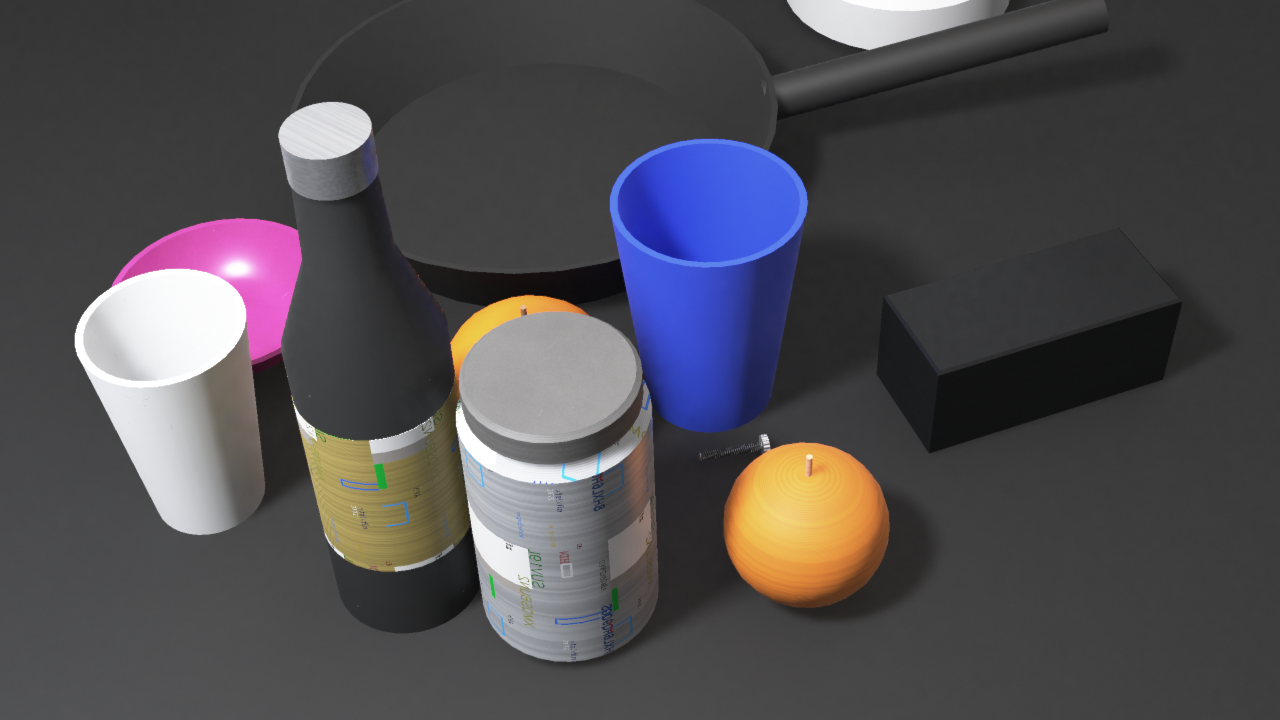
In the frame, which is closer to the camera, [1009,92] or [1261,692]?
[1261,692]

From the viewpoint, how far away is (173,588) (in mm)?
757

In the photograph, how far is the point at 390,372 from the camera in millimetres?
638

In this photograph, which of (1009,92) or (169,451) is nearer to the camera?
(169,451)

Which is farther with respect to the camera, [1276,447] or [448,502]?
[1276,447]

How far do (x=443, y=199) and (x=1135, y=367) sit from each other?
345 millimetres

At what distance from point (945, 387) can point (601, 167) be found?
9.74 inches

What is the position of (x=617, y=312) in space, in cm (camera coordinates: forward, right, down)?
(86.4, -1.1, -2.2)

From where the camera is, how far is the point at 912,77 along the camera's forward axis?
910mm

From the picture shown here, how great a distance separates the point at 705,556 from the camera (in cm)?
76.0

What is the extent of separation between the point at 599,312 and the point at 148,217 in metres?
0.240

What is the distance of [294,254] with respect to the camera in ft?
2.861

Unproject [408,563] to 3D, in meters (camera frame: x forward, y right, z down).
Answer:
(0.707, -0.089, 0.078)

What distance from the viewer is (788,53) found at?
1.004 m

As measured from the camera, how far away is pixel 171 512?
2.518 feet

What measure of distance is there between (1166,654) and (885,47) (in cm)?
34.2

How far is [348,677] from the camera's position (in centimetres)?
72.3
